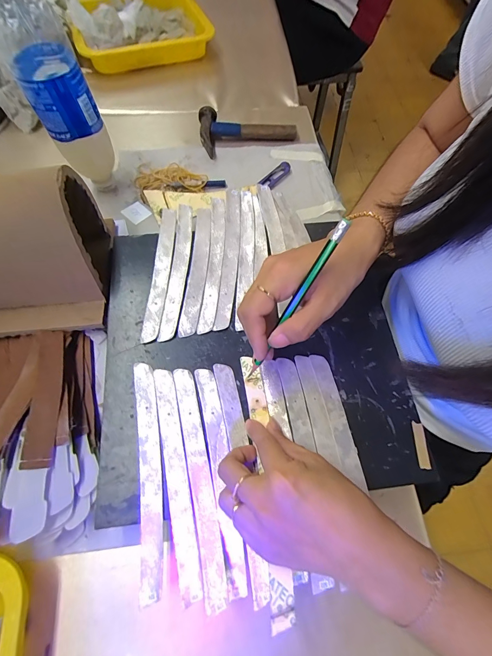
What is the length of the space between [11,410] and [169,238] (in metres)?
0.238

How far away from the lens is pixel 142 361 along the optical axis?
1.021 ft

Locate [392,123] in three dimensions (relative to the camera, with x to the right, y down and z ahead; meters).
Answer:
(0.810, -1.132, 1.711)

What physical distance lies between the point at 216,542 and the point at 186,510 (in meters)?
0.035

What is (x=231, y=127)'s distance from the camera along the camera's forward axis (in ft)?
1.646

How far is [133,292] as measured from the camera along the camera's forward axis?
1.122ft

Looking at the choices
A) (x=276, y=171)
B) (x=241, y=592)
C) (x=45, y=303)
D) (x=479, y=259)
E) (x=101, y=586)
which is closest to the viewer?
(x=479, y=259)

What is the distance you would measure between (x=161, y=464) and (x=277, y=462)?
0.377ft

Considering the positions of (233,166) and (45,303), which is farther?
(233,166)

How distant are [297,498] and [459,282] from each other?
18.0 cm

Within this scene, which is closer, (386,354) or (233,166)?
(386,354)

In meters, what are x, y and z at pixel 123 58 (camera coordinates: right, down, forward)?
(-0.219, -0.481, 0.551)

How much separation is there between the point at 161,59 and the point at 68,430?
666 millimetres

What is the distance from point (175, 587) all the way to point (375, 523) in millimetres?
195

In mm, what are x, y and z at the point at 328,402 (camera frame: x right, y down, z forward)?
(80, 72, 302)

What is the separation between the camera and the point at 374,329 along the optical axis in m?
0.339

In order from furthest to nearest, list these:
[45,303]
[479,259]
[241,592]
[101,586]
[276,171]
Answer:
[276,171], [45,303], [101,586], [241,592], [479,259]

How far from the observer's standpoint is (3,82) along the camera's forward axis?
0.453 meters

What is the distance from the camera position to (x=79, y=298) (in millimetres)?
350

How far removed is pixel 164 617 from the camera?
0.270m

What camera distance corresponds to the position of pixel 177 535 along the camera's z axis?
0.838ft

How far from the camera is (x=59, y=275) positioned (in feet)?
1.082
